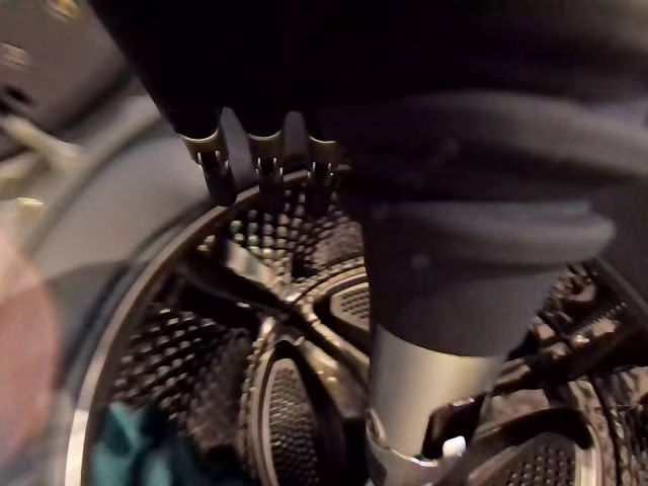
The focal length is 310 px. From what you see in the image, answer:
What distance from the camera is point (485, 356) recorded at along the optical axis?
0.097 metres

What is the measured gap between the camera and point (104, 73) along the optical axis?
13.7cm

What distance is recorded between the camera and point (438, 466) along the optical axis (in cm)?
13.7

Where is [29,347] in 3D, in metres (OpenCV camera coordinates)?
(-0.130, 0.041, 0.131)

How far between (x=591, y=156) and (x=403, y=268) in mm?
47

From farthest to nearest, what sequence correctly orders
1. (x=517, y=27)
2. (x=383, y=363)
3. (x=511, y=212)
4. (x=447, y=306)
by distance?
1. (x=383, y=363)
2. (x=447, y=306)
3. (x=511, y=212)
4. (x=517, y=27)

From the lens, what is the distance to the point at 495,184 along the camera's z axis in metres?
0.064

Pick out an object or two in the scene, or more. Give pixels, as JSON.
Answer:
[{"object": "perforated steel drum", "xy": [303, 305]}]

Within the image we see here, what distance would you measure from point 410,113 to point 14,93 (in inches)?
7.07

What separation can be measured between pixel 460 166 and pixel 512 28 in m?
0.024

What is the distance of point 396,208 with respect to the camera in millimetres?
74

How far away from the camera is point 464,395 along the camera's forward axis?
0.110 metres

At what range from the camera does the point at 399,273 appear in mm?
90

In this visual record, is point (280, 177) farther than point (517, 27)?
Yes

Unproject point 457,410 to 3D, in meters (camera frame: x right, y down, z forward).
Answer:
(0.046, 0.058, 0.113)

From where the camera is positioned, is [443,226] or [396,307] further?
[396,307]

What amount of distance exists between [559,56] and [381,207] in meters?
0.041

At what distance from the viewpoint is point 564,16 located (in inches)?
1.69
